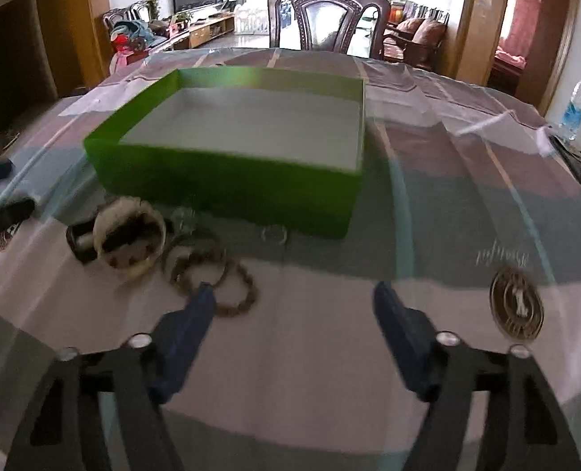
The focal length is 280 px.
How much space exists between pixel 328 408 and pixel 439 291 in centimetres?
12.9

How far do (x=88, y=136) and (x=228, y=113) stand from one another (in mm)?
204

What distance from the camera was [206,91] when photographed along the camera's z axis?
35.3 cm

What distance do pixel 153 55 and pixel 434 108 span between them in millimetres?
795

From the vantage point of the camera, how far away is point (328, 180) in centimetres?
18.9

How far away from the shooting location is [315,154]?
0.30m

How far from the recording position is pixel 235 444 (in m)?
0.14

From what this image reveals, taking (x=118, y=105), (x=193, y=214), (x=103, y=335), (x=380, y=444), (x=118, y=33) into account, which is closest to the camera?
(x=380, y=444)

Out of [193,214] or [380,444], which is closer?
[380,444]

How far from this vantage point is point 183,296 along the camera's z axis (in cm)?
19.9

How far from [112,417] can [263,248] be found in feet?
0.59

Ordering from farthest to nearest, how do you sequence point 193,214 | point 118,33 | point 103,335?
point 118,33
point 193,214
point 103,335

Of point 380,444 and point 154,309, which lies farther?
point 154,309

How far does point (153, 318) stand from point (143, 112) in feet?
0.87

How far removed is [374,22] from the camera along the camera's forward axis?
2.333ft

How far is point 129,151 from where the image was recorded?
20.4cm

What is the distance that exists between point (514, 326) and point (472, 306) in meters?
0.05

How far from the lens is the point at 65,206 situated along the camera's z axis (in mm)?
246

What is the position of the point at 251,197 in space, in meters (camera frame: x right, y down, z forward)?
(-0.032, -0.030, 0.221)

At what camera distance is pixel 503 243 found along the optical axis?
230mm

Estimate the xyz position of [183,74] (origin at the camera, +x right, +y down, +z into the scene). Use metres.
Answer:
(-0.162, -0.236, 0.335)

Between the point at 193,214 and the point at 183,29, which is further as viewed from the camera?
the point at 183,29

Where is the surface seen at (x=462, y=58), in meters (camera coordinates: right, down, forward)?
(1.306, -1.306, 1.445)
